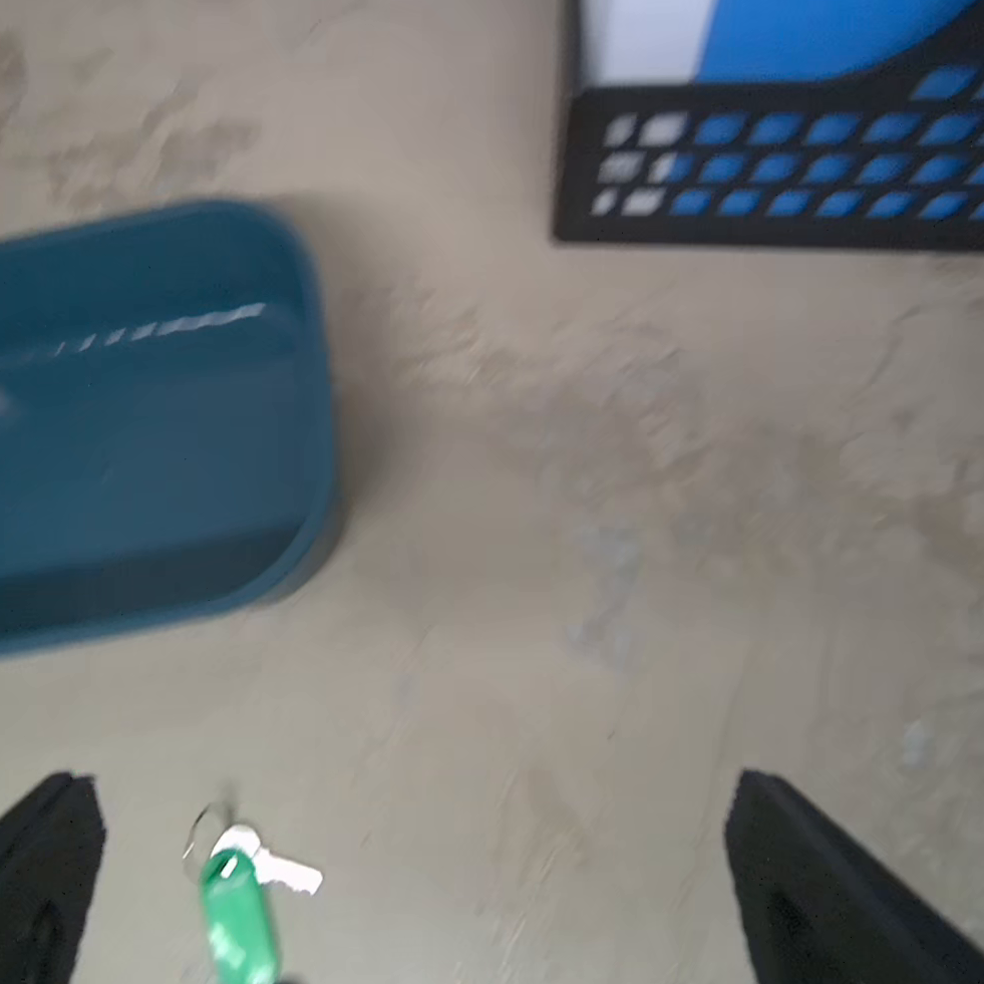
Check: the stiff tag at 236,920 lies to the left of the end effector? Yes.
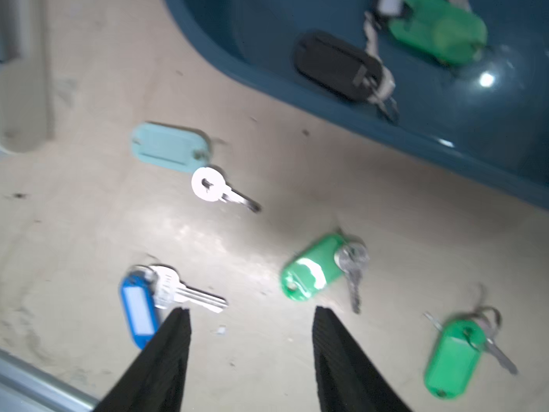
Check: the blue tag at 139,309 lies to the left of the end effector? Yes.
